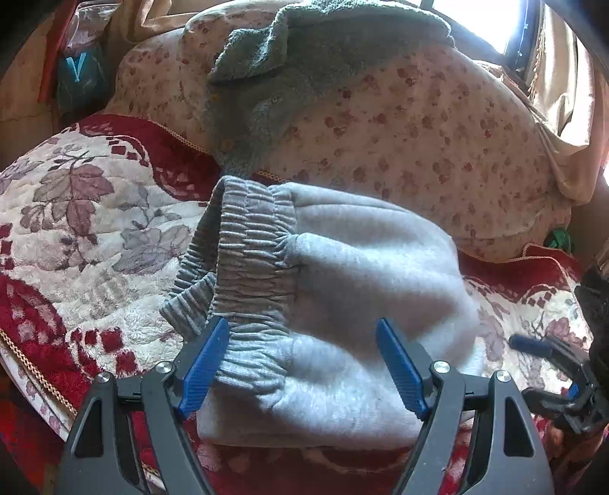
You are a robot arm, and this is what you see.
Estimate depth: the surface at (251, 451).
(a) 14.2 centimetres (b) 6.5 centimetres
(a) 14.2 centimetres
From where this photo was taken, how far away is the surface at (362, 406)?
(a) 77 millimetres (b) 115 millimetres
(b) 115 millimetres
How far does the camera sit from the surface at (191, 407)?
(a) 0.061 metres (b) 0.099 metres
(a) 0.061 metres
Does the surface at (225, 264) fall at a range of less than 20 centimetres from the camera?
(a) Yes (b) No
(a) Yes
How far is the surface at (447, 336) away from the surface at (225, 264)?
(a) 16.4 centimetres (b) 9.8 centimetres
(a) 16.4 centimetres
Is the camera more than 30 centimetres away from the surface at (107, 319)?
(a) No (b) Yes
(a) No
